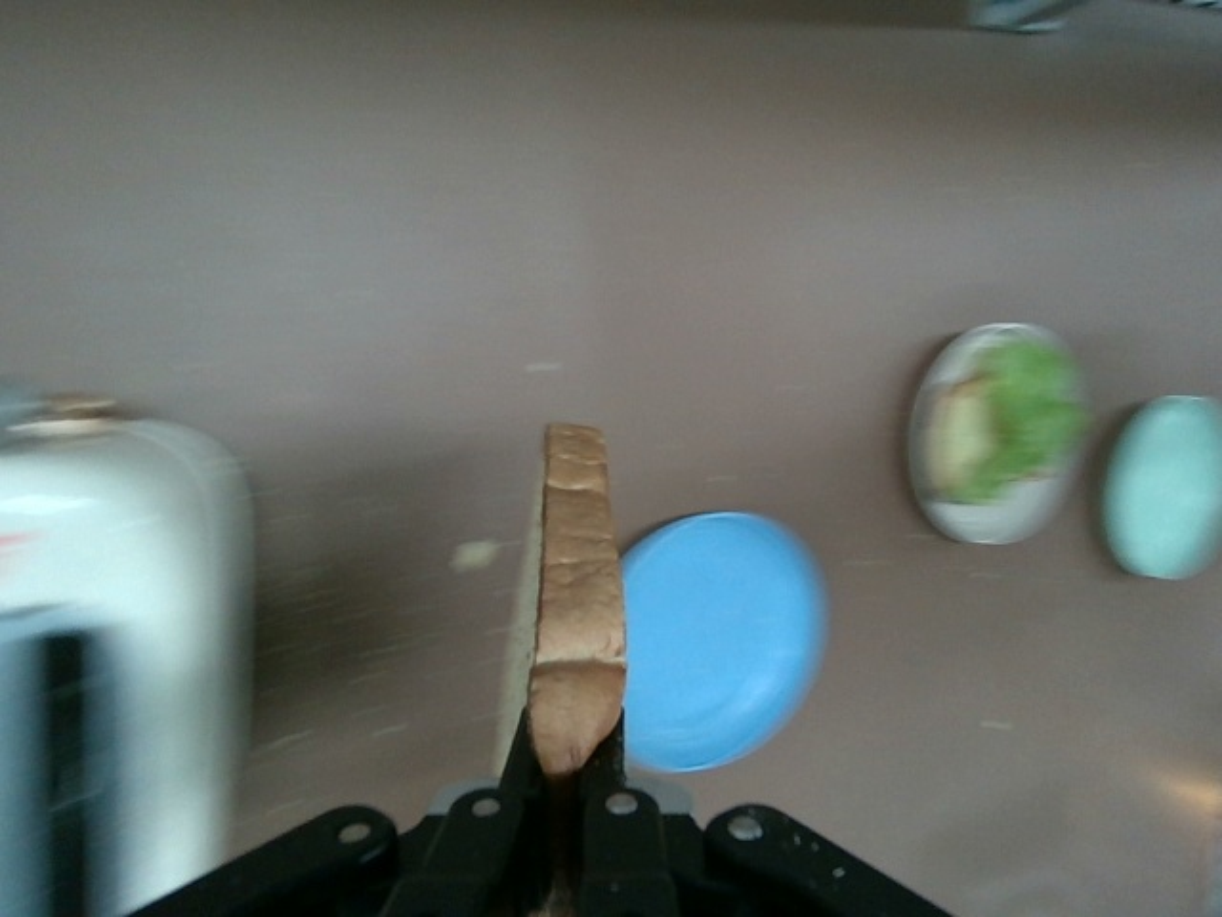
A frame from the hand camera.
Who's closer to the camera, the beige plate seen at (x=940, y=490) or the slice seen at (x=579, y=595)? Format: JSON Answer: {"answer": "slice"}
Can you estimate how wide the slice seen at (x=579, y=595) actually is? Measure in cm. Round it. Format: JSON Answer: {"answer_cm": 2}
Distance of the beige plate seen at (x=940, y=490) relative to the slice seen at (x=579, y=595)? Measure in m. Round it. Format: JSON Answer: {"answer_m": 0.55}
